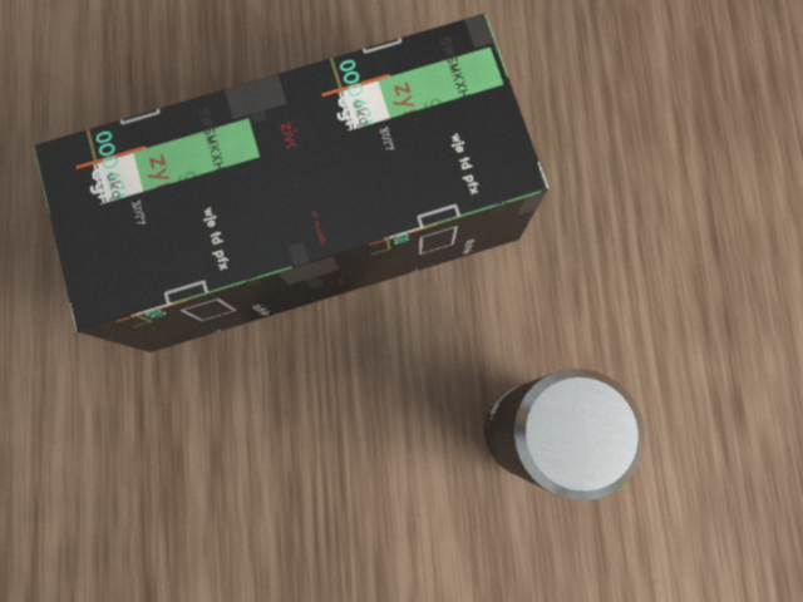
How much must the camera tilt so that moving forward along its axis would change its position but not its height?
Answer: approx. 80°
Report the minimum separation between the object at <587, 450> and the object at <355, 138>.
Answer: approx. 8.4 centimeters
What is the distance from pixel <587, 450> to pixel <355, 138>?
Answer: approx. 18.1 centimeters
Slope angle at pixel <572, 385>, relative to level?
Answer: approx. 1°
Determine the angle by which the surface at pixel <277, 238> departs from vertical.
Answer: approx. 90°
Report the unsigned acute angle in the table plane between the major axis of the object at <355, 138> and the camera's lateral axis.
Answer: approx. 17°
